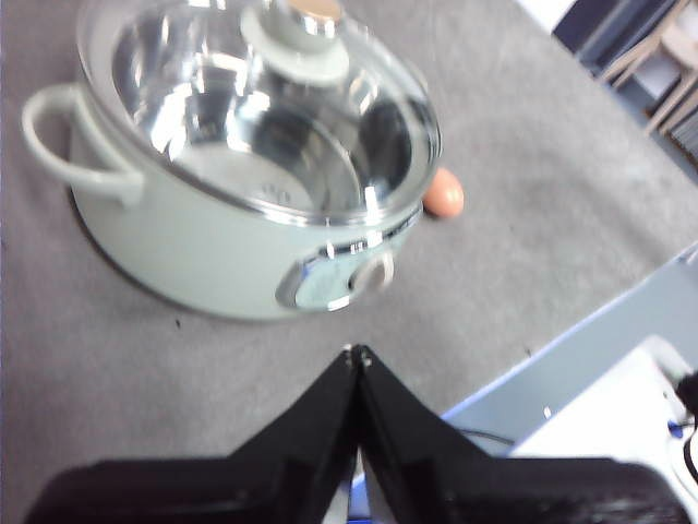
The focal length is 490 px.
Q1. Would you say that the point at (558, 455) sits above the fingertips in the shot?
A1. no

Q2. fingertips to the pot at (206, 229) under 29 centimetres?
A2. yes

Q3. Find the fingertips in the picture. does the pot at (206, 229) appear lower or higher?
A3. higher

